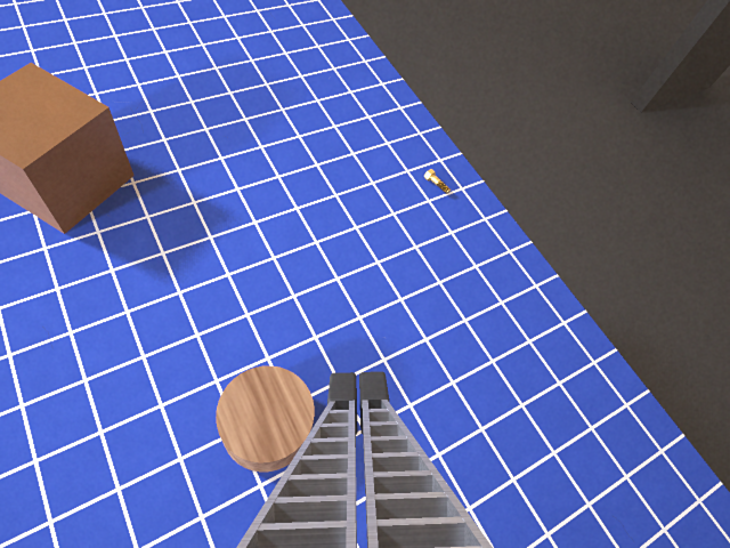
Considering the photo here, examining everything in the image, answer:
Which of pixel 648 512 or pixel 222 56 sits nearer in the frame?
pixel 648 512

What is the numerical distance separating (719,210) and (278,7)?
5.776ft

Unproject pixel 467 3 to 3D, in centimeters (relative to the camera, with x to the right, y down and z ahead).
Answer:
(42.4, -112.1, 207.8)

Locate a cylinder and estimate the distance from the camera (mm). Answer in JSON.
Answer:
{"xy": [265, 418], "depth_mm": 245}

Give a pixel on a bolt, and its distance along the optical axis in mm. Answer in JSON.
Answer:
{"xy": [435, 179], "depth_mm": 370}

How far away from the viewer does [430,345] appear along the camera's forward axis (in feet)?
1.011

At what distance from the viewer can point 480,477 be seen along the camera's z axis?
0.273m

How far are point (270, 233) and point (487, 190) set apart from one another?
0.167 metres

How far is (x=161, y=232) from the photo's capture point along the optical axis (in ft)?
1.050

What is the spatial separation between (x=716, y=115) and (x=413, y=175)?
2.126 m

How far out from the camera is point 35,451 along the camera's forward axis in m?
0.248

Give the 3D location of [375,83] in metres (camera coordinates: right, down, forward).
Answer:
(0.009, -0.160, 0.422)

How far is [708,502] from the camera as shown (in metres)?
0.284

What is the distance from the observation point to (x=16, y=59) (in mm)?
376

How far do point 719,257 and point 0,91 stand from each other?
6.050 feet

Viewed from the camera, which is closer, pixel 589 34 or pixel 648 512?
pixel 648 512

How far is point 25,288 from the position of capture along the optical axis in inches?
11.36

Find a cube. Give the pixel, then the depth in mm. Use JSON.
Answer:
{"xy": [57, 148], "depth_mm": 272}

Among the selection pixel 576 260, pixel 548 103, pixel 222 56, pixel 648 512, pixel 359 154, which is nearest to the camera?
pixel 648 512

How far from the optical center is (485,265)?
0.345 metres
